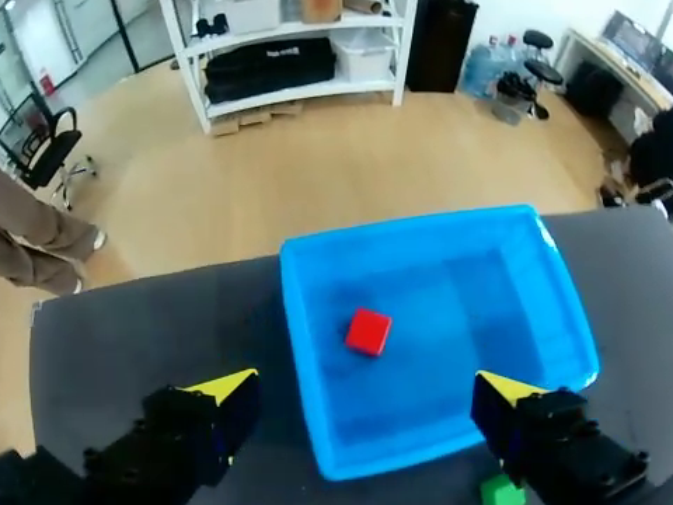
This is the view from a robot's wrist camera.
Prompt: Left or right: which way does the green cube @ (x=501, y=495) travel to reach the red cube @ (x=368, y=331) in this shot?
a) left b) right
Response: a

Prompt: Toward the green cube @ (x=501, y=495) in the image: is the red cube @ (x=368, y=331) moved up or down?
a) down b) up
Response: a

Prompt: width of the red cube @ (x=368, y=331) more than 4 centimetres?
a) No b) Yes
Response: a

